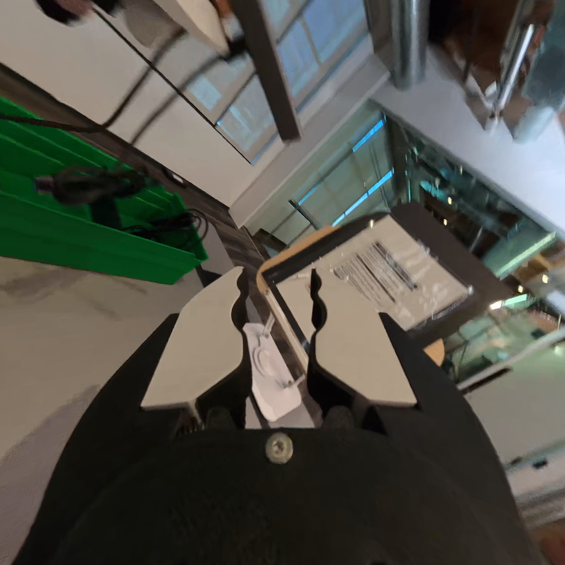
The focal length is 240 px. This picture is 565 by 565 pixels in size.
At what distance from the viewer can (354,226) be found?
512mm

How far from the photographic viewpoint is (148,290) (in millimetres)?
437

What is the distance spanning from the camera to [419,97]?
2714mm

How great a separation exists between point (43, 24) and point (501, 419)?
6.044 meters

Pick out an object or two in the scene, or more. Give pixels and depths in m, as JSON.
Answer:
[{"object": "green bin", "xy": [91, 238], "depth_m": 0.317}, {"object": "sign board", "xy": [381, 275], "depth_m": 0.460}]

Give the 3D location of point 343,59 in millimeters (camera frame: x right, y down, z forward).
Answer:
(747, -2747, 2913)

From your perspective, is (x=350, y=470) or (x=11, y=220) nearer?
(x=350, y=470)

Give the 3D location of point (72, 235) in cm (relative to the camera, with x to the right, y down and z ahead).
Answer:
(-26.8, -6.0, 30.3)

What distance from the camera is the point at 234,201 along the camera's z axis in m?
3.694

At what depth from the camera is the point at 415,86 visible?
274.5cm

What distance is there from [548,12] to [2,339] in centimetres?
318.8

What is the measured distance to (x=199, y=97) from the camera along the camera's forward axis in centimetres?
249.1

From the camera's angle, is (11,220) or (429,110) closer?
(11,220)

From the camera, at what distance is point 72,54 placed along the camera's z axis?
182.9 centimetres

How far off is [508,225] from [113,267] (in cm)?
475.3

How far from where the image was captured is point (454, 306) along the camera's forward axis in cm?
40.6

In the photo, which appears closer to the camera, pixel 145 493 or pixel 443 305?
pixel 145 493

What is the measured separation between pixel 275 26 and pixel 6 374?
3.400 m
